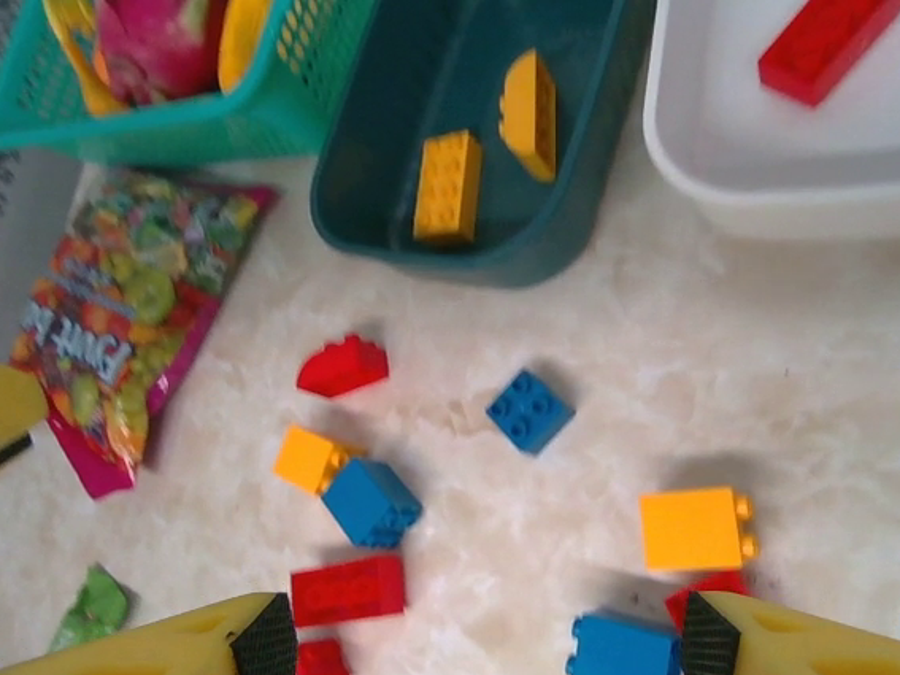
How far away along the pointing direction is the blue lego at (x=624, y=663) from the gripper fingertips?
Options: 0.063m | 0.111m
0.111m
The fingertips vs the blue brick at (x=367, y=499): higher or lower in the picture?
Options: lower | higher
lower
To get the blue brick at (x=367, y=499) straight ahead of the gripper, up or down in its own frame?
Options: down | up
down
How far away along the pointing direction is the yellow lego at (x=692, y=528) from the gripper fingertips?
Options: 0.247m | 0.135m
0.135m
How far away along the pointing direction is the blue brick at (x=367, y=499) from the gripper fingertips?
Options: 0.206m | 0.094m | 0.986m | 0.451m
0.206m
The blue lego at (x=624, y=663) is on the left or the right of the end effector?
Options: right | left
right
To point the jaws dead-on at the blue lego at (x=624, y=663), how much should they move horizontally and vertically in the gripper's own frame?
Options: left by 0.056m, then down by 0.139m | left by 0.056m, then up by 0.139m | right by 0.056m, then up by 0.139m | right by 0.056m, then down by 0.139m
right by 0.056m, then down by 0.139m
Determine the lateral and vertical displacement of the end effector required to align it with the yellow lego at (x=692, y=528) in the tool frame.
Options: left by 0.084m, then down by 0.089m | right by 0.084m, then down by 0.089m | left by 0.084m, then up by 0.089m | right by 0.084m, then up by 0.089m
right by 0.084m, then down by 0.089m
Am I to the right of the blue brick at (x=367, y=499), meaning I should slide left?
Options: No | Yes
Yes
